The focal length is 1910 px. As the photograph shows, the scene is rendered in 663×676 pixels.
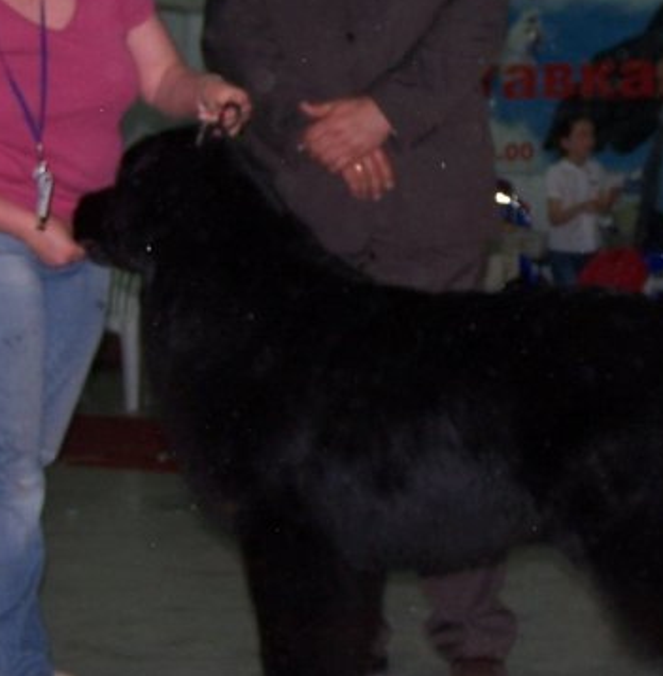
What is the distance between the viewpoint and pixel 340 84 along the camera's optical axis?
3.62 metres

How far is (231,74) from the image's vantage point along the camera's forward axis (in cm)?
365

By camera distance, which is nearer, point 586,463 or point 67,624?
point 586,463

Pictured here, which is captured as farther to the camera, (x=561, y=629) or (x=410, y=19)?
(x=561, y=629)

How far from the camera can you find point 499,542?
119 inches

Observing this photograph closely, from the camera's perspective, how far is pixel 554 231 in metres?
11.3

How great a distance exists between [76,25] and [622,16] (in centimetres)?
915

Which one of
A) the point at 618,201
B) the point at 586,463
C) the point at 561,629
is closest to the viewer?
the point at 586,463

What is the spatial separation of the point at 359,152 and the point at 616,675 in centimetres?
121

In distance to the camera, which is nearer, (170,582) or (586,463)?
(586,463)

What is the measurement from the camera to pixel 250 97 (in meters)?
3.59

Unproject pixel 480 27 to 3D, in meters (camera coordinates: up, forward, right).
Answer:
(0.59, 3.62, 0.29)

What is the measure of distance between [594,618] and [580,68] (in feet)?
27.0

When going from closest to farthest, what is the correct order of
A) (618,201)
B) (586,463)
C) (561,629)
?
(586,463)
(561,629)
(618,201)

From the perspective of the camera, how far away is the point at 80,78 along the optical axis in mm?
3411

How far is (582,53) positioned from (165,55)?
8932 millimetres

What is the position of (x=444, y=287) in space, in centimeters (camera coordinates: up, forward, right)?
(10, 366, 22)

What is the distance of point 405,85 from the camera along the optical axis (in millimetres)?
3543

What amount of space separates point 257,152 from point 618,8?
9.03 m

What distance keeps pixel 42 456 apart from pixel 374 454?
0.78m

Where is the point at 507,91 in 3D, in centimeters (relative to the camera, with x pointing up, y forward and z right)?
(161, 1241, 115)

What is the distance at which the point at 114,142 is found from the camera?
138 inches

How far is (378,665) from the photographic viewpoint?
3887 mm
